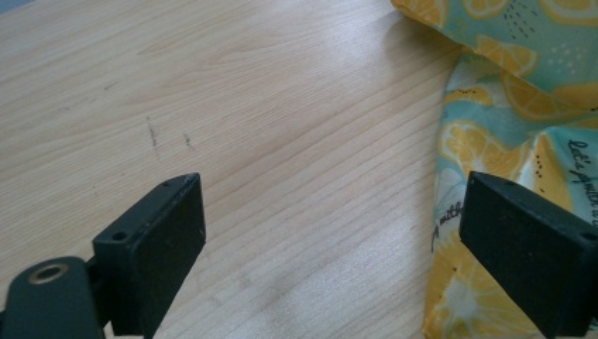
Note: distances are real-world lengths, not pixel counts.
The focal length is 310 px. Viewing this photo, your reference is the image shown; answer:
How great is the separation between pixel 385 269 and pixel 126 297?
111mm

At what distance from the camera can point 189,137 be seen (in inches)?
7.91

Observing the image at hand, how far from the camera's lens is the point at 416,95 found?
193 mm

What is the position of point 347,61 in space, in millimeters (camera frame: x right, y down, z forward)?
(34, -77, 218)

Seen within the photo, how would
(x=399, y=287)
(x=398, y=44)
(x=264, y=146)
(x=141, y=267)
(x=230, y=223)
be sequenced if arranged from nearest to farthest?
(x=141, y=267) < (x=399, y=287) < (x=230, y=223) < (x=264, y=146) < (x=398, y=44)

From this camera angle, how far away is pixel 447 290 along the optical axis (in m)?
0.118

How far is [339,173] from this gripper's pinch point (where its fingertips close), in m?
0.059

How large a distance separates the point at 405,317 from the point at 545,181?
3.54 inches

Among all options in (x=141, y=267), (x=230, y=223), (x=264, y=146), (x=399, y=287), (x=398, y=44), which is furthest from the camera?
(x=398, y=44)

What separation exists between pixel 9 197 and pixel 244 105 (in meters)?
0.162

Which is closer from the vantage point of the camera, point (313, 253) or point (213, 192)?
point (313, 253)

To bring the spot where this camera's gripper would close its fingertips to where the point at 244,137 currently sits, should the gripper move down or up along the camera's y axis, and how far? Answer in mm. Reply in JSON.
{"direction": "up", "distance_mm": 28}

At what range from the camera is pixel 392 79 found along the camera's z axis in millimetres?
203

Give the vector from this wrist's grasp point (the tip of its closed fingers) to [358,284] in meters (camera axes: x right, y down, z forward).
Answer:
(0.018, 0.045, 0.026)

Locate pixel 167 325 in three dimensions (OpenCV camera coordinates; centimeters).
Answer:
(-6.1, 7.2, 14.1)

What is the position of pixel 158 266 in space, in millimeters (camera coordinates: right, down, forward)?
(-32, 22, 70)

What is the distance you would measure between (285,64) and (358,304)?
6.65 inches

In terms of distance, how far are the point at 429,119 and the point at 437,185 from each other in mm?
49

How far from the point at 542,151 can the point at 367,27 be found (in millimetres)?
149

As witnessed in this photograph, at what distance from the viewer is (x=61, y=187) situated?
194mm

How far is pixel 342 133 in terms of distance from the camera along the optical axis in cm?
18.5

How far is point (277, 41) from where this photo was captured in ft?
0.792

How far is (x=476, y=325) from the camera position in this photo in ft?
0.371

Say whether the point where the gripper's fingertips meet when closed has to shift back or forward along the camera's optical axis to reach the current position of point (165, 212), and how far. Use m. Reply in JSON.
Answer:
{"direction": "back", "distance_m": 0.040}

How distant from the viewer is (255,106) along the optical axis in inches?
8.17

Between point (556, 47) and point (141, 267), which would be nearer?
point (141, 267)
